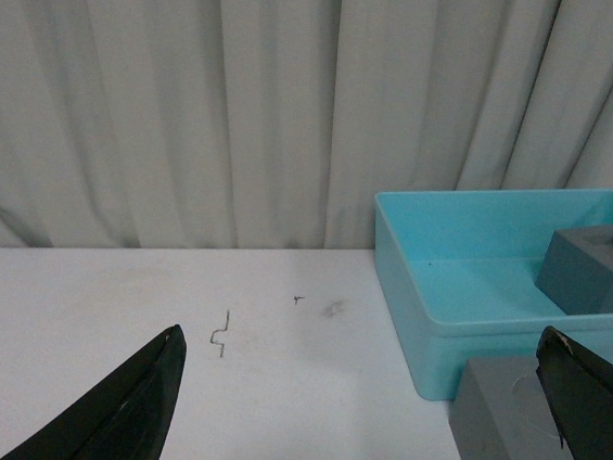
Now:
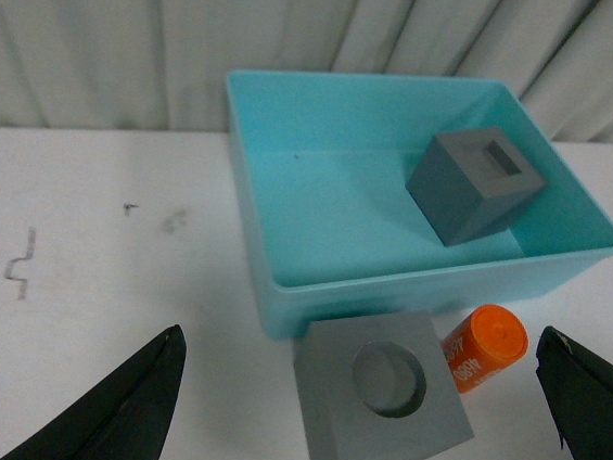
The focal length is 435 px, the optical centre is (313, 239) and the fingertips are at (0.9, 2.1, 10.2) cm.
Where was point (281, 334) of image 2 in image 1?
[435, 394]
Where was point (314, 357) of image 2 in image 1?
[473, 386]
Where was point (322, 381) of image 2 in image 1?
[485, 400]
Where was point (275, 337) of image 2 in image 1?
[429, 399]
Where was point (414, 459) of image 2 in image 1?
out of view
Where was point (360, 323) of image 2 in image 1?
[515, 361]
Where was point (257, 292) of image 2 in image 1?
[410, 354]
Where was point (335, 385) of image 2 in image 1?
[499, 405]
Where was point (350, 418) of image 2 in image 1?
[519, 431]
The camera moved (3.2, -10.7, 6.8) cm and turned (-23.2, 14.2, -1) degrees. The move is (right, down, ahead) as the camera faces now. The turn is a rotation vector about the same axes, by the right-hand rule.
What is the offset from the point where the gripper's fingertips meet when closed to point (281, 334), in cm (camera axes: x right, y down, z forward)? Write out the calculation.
Match in image 1: (435, 394)
Lens distortion: small
Corrected for the turn = (435, 394) rotated by (23.2, -14.2, 1) degrees = (318, 210)
Disparity in y = 210 − 334 = -124 px
Pixels from centre = 210 − 239 = -29 px
Depth = (focal length × move down − pixels from centre × move ahead) ÷ disparity = (435 × (-10.7) − (-29) × 6.8) ÷ (-124) = (-4654.5 − (-197.2)) ÷ (-124) = -4457.3 ÷ (-124) = 35.9 cm
Right of the camera = (x − centre x) × depth ÷ focal length = (281 − 313) × 35.9 ÷ 435 = -2.6 cm
Down from the camera = (y − centre y) × depth ÷ focal length = (334 − 239) × 35.9 ÷ 435 = 7.8 cm
Offset = (right, down, depth) − fingertips = (-2.6, 7.8, 35.9) − (0.9, 2.1, 10.2) = (-3.5, 5.7, 25.7) cm
Between the fingers? no
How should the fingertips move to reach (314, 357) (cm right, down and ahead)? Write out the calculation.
Match in image 1: (473, 386)
Lens distortion: small
Corrected for the turn = (473, 386) rotated by (23.2, -14.2, 1) degrees = (352, 202)
Disparity in y = 202 − 357 = -155 px
Pixels from centre = 202 − 239 = -37 px
Depth = (focal length × move down − pixels from centre × move ahead) ÷ disparity = (435 × (-10.7) − (-37) × 6.8) ÷ (-155) = (-4654.5 − (-251.6)) ÷ (-155) = -4402.9 ÷ (-155) = 28.4 cm
Right of the camera = (x − centre x) × depth ÷ focal length = (314 − 313) × 28.4 ÷ 435 = 0.1 cm
Down from the camera = (y − centre y) × depth ÷ focal length = (357 − 239) × 28.4 ÷ 435 = 7.7 cm
Offset = (right, down, depth) − fingertips = (0.1, 7.7, 28.4) − (0.9, 2.1, 10.2) = (-0.8, 5.6, 18.2) cm
Between the fingers? no
